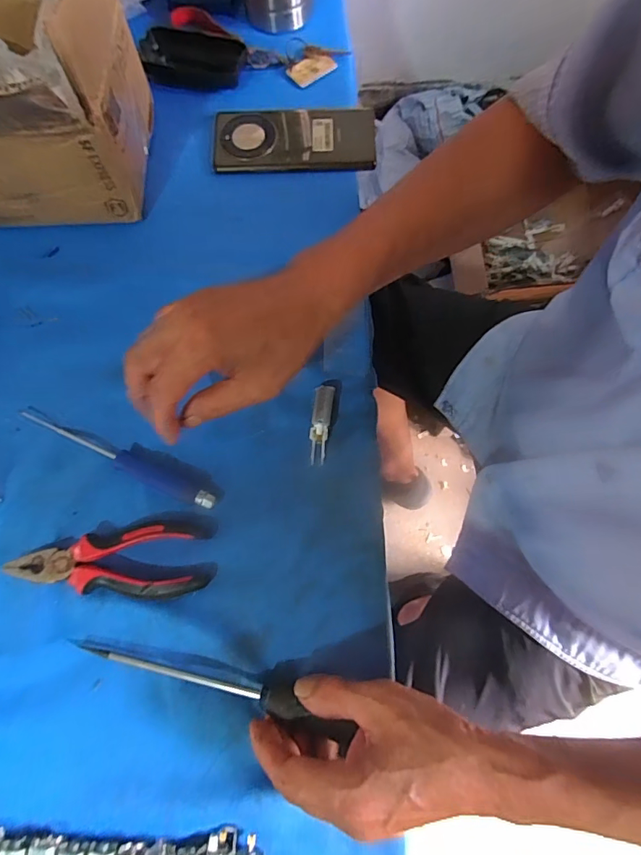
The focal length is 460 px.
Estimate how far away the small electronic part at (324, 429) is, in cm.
38.7
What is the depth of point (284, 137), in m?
0.47
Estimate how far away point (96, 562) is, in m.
0.36
